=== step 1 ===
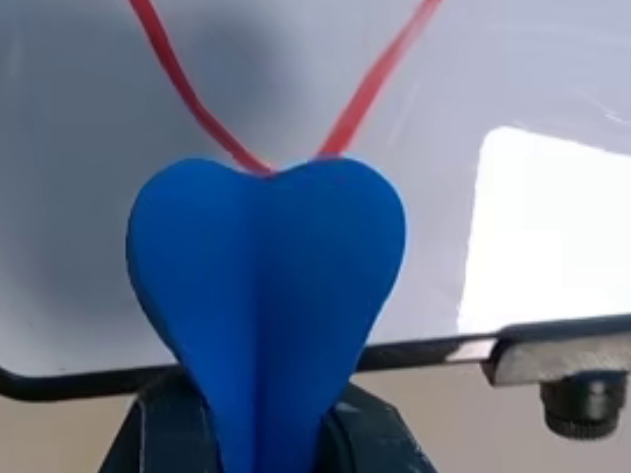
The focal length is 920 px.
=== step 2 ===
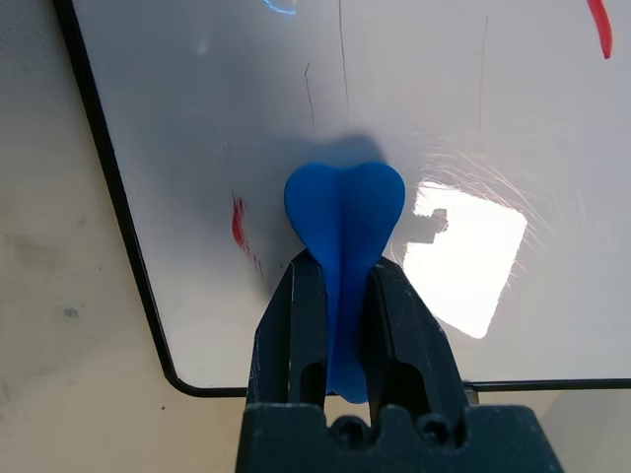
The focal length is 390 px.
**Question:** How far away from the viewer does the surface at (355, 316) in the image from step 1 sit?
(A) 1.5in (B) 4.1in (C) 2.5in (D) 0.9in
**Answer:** B

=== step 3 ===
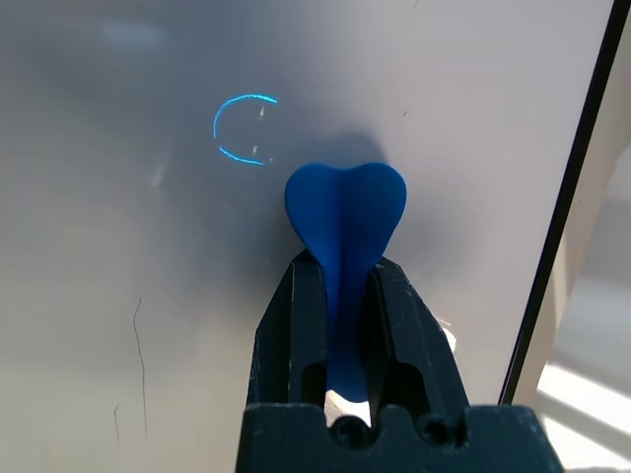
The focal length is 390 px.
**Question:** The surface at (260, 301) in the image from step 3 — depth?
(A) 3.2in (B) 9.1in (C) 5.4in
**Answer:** C

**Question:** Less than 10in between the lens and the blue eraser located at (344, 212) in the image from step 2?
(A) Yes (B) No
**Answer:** A

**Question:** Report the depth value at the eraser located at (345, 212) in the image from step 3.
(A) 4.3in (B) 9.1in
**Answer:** A

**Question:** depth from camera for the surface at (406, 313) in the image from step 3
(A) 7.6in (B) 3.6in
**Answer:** B

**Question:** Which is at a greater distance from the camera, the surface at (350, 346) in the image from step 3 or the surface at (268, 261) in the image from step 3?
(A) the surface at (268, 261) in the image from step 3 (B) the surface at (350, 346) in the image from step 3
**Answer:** A

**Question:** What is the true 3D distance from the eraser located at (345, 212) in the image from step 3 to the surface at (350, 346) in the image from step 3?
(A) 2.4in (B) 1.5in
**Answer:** B

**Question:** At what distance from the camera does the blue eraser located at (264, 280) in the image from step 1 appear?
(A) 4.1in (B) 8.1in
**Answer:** A

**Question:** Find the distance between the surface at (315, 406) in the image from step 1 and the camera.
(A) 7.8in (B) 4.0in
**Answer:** B

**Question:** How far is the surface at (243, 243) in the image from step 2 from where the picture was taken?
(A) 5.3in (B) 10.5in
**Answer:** A

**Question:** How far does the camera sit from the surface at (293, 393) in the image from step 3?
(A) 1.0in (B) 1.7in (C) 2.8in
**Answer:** C

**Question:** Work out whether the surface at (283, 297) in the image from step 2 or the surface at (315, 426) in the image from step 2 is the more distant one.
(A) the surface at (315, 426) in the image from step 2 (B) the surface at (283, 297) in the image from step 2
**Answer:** B

